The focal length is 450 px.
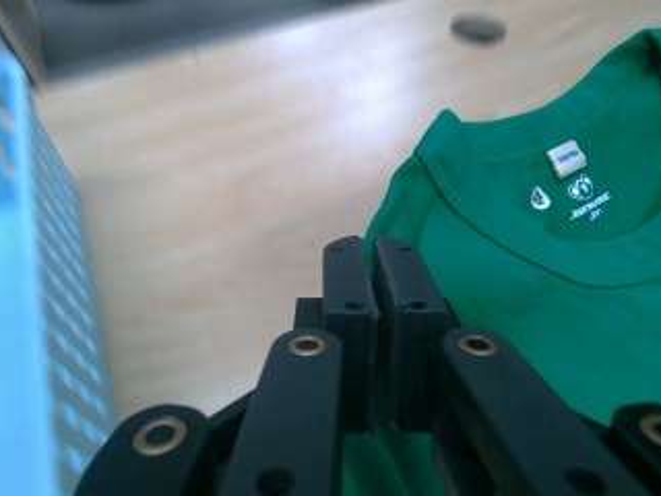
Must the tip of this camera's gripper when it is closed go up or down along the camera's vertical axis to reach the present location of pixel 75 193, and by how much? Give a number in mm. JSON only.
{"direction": "up", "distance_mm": 41}

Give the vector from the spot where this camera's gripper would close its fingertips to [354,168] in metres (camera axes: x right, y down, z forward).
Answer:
(0.008, -0.059, 0.185)

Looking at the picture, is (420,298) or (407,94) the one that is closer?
(420,298)

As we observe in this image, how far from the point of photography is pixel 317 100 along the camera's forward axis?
34.1 centimetres

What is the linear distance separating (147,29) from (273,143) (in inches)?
53.34

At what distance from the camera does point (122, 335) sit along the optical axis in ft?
0.73

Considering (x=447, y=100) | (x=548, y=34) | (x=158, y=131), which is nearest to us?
(x=158, y=131)

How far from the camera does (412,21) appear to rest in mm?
413

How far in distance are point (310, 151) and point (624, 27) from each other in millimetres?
332

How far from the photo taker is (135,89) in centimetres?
34.5

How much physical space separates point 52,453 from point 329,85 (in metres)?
0.30

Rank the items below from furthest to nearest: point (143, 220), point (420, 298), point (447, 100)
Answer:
point (447, 100), point (143, 220), point (420, 298)

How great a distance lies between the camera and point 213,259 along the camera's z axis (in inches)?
9.92

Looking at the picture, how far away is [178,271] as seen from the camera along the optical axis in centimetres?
24.6

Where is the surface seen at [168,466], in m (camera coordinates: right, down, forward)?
(-0.019, 0.025, 0.050)

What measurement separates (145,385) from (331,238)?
0.410 ft

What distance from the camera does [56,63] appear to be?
1283 millimetres

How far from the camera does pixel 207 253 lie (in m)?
0.25

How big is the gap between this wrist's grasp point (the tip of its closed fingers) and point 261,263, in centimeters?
14.6

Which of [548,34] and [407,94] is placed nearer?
[407,94]

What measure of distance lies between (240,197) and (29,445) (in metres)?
0.17

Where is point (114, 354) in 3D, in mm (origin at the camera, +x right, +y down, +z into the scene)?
(-106, 52, 216)

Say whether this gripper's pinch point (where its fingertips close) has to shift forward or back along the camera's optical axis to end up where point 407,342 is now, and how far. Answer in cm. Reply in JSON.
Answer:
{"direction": "back", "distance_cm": 3.4}

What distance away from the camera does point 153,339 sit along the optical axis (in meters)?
0.22

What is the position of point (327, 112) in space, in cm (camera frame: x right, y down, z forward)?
(-0.3, -10.1, 33.3)

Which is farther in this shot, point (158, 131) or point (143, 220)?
point (158, 131)

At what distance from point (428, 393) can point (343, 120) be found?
27.4 centimetres
